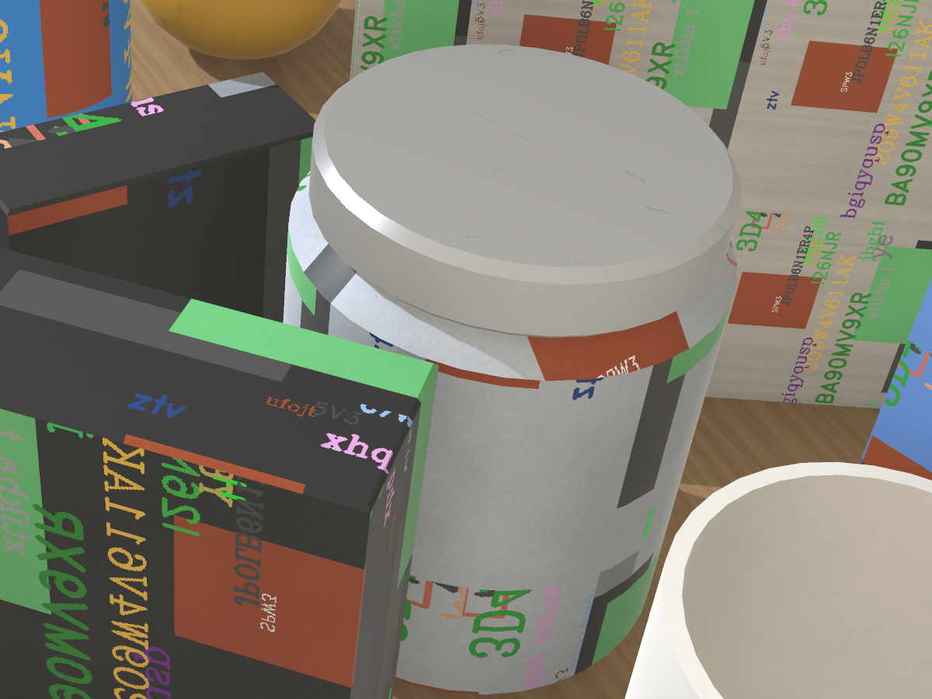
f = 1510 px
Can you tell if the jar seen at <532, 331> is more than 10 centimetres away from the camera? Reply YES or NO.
YES
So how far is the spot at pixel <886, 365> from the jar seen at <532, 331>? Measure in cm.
About 17.3 centimetres
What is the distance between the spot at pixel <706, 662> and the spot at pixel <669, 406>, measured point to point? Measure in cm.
About 4.6 centimetres
